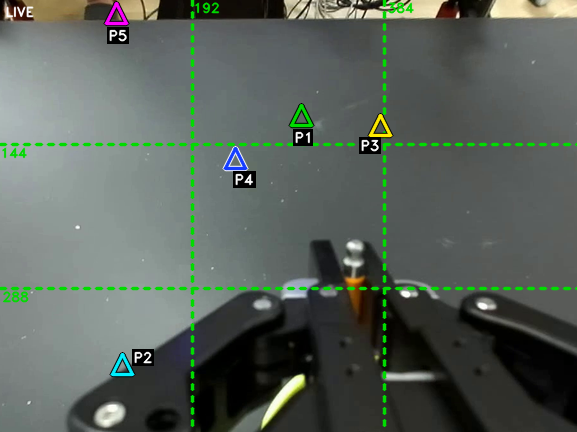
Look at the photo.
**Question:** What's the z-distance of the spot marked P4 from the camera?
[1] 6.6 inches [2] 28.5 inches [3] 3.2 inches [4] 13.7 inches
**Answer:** 4

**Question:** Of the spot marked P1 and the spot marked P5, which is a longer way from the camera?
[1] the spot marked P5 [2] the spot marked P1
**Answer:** 1

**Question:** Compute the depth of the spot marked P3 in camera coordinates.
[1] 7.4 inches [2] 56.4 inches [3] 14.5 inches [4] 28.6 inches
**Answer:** 3

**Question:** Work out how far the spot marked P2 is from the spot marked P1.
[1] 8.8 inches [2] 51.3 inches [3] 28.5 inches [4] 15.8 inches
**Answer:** 1

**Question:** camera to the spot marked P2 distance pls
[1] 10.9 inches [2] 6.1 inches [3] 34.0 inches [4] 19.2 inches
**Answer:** 1

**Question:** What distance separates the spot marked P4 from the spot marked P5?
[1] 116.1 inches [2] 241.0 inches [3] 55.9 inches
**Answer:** 3

